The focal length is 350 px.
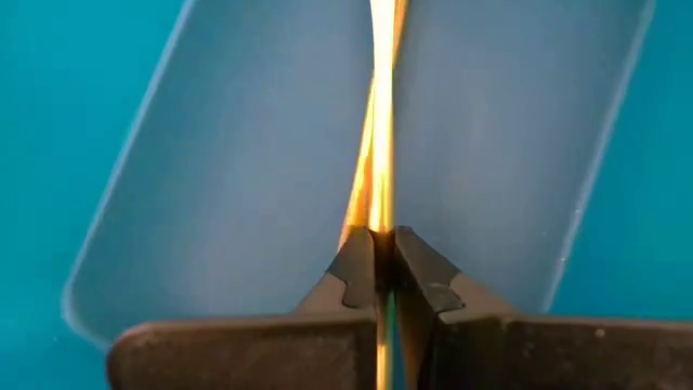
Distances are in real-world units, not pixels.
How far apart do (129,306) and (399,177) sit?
11.5 cm

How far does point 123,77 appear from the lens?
13.1cm

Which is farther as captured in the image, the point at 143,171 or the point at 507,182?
the point at 143,171

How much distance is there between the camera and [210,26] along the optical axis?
149 millimetres

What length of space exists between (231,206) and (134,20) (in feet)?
0.25

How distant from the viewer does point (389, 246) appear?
3.77 inches

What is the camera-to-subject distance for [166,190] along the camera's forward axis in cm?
14.1

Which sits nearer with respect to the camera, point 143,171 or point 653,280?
point 653,280

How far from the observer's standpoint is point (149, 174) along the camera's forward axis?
0.14 meters

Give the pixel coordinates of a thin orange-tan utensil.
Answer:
(378, 163)

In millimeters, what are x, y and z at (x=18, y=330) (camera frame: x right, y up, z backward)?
(-110, -45, -117)

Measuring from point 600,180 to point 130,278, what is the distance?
0.17 m

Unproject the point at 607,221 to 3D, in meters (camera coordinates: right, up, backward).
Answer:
(0.077, -0.007, -0.103)

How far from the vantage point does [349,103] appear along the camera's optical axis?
0.434 ft

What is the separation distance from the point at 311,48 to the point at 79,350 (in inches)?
5.66

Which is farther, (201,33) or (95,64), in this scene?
(201,33)

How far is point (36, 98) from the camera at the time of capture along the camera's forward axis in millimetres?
107

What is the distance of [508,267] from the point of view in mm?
113
